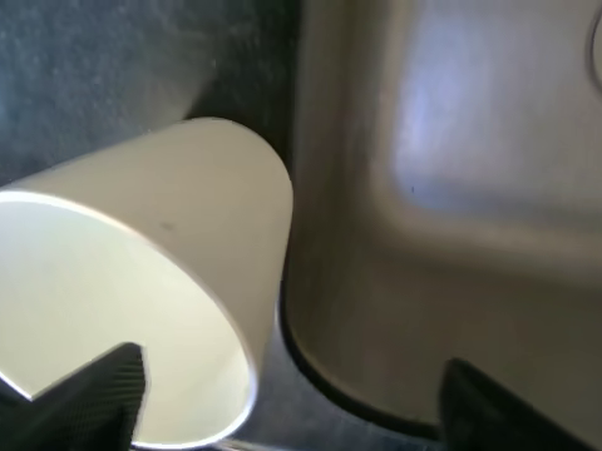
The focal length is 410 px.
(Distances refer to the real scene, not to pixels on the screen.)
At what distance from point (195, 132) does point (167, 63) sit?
0.113 ft

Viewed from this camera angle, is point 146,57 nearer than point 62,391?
No

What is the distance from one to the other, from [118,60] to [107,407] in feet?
0.39

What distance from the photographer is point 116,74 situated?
5.83 inches

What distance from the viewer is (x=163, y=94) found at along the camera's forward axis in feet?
0.49

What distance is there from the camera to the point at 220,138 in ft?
0.42

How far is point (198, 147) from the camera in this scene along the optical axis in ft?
0.38

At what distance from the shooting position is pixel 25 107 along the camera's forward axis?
16.1cm

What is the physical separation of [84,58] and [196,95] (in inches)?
1.72

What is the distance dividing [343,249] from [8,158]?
0.15 metres

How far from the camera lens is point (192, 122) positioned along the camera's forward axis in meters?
0.14

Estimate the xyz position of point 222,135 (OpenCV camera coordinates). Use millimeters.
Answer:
(-25, -29, 131)

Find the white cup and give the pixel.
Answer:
(142, 238)

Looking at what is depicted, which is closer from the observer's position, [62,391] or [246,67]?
[62,391]

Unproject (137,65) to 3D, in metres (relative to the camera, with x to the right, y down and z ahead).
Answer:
(-0.059, -0.057, 0.145)

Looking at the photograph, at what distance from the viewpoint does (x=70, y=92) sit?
15.5cm

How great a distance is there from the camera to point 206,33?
0.14 m
